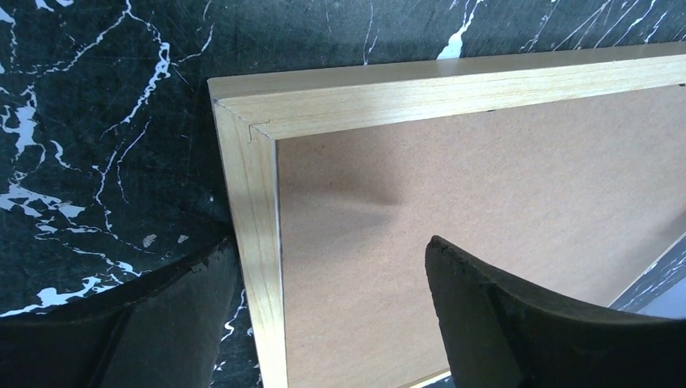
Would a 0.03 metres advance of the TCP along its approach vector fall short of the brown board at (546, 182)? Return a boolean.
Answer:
true
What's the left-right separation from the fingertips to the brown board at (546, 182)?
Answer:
0.121 metres right
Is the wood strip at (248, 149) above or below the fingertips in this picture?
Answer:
above
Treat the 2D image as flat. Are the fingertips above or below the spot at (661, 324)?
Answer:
above
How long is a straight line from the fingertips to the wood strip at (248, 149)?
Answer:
approximately 0.056 metres
